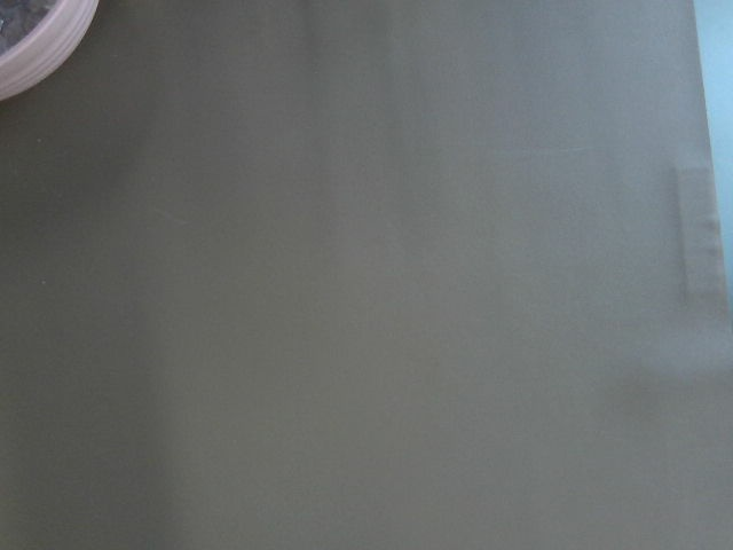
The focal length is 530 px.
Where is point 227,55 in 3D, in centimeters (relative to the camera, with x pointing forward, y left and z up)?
(34.5, 9.2, 14.2)

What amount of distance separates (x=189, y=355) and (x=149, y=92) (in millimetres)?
170

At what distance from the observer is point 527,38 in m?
0.379

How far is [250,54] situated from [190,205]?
0.107 metres

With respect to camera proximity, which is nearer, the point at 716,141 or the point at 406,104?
the point at 406,104

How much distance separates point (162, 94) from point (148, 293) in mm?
128

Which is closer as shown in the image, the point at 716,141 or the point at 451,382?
the point at 451,382

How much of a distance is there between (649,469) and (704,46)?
12.71 inches

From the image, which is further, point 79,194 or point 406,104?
point 406,104

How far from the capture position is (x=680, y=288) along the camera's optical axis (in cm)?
39.7

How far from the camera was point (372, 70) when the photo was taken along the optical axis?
360 mm

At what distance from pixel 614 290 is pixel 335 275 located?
0.676ft

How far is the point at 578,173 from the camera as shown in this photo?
38.5cm

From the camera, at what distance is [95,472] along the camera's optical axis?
330 mm

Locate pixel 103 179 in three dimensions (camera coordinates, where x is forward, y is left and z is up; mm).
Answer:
(332, 166, 59)

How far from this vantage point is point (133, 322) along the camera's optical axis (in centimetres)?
33.5

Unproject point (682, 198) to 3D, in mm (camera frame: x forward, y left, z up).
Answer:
(398, -236, 56)

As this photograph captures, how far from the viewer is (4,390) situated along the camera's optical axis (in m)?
0.322

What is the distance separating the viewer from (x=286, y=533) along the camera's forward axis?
0.349 metres

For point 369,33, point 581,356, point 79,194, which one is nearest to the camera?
point 79,194

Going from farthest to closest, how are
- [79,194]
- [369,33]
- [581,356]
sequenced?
[581,356] > [369,33] > [79,194]

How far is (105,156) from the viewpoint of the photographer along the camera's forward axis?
33.2 centimetres

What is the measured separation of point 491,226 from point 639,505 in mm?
235
